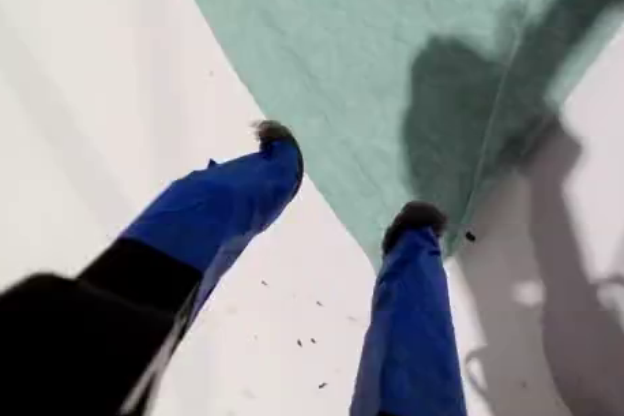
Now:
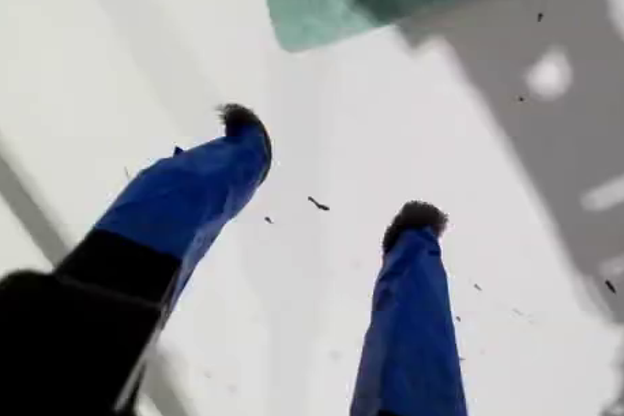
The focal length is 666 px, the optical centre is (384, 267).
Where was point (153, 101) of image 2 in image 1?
[67, 196]
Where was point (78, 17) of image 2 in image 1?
[17, 143]
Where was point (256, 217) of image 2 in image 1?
hidden
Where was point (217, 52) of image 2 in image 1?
[108, 145]
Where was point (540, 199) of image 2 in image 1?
[336, 204]
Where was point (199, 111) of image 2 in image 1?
[98, 195]
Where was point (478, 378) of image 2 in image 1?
[332, 397]
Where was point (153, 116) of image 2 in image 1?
[67, 209]
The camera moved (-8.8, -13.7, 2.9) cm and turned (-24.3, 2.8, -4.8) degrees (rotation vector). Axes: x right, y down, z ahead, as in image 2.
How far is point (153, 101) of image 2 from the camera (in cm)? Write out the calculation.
Same point in image 1: (67, 196)
Lens distortion: small
Without the rotation = (67, 196) rotated by (24.3, -2.8, 4.8) degrees = (-10, -166)
Shift in y = -166 - 101 = -267 px
Pixels from centre = -166 - 267 = -433 px
Depth = (focal length × move down - pixels from centre × move ahead) / shift = (666 × (-13.7) - (-433) × 2.9) / (-267) = (-9124.2 - (-1255.7)) / (-267) = -7868.5 / (-267) = 29.5 cm
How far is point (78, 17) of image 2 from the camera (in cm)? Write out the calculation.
Same point in image 1: (17, 143)
Lens distortion: small
Without the rotation = (17, 143) rotated by (24.3, -2.8, 4.8) degrees = (-84, -251)
Shift in y = -251 - 17 = -268 px
Pixels from centre = -251 - 267 = -518 px
Depth = (focal length × move down - pixels from centre × move ahead) / shift = (666 × (-13.7) - (-518) × 2.9) / (-268) = (-9124.2 - (-1502.2)) / (-268) = -7622 / (-268) = 28.4 cm
